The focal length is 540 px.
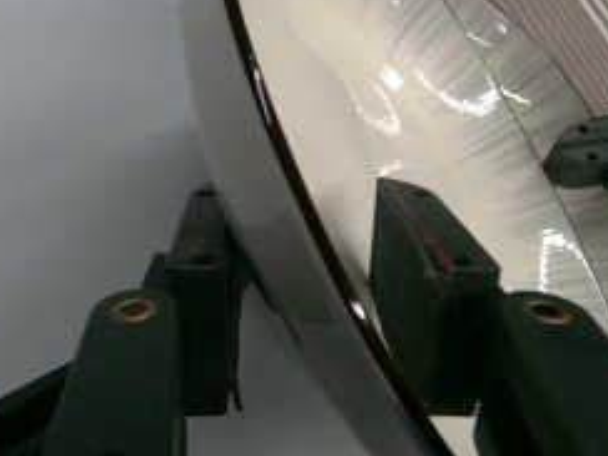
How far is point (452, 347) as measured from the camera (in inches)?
3.06

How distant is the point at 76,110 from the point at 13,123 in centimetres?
1.8

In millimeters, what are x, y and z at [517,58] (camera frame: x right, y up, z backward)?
(90, 72, -235)

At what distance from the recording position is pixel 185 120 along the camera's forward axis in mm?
174

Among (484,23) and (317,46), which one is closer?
(317,46)

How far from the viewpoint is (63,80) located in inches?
6.06

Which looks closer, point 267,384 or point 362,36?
point 267,384

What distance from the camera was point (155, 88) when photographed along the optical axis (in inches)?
6.76

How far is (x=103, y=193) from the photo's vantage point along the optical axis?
149 mm

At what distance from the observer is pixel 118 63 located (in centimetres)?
16.7

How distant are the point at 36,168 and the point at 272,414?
94 millimetres

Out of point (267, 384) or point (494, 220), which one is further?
point (494, 220)

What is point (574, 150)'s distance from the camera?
0.202 metres

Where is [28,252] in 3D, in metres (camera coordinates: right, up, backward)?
(-0.070, -0.006, -0.132)

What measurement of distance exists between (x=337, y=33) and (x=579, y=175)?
0.338ft

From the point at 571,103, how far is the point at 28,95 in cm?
20.6

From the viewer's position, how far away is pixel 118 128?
6.27 inches

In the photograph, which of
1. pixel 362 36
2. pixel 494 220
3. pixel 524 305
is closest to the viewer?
pixel 524 305

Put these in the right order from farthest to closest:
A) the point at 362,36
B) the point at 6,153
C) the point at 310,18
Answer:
the point at 362,36 > the point at 310,18 > the point at 6,153

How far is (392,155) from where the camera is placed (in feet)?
0.684

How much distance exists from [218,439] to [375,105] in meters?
0.131

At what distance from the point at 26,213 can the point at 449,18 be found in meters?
0.182

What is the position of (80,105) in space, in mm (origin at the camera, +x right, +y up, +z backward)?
(-67, 37, -155)
